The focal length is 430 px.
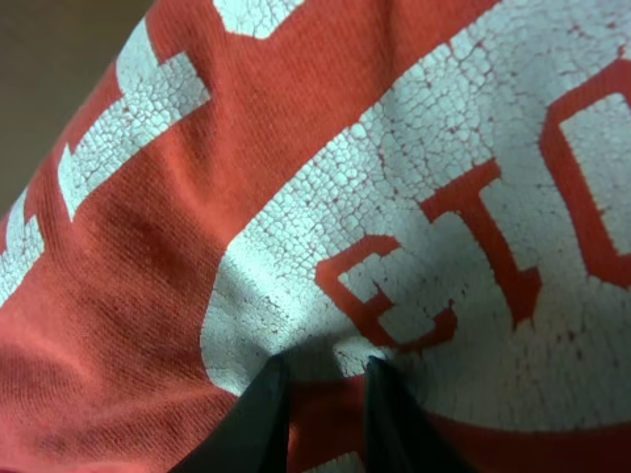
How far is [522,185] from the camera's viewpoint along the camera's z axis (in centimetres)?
7.9

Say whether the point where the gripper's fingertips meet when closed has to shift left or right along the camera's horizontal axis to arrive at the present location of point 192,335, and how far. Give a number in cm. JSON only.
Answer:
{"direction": "left", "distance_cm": 3.3}

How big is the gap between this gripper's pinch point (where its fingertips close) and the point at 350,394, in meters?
0.007

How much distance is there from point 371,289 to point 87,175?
71mm

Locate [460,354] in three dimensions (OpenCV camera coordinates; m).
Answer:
(0.031, 0.025, 0.089)

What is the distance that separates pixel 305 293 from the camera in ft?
0.31

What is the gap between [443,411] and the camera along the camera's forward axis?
0.09m

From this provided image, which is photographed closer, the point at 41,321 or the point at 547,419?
the point at 547,419

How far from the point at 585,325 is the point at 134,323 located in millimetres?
100

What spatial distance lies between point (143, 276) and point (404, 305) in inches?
2.40

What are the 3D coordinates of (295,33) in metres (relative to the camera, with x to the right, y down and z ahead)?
(-0.004, -0.040, 0.083)

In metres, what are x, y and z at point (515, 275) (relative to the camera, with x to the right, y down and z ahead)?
(0.040, 0.008, 0.084)

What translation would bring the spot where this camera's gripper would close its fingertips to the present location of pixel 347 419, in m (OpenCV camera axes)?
(0.005, 0.007, 0.002)

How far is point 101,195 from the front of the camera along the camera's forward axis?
10.0cm

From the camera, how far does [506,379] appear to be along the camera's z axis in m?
0.09

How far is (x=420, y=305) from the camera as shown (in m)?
0.09

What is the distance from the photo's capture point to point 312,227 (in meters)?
0.09

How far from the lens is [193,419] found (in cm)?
10.9

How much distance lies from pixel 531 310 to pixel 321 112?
0.06 meters

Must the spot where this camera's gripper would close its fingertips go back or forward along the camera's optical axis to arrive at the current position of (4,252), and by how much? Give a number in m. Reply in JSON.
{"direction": "forward", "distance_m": 0.019}

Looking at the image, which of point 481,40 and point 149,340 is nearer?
point 481,40

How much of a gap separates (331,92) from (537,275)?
0.05 m

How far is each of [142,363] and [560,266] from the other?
0.322 ft

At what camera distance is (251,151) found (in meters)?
0.09

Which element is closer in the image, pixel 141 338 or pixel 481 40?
pixel 481 40
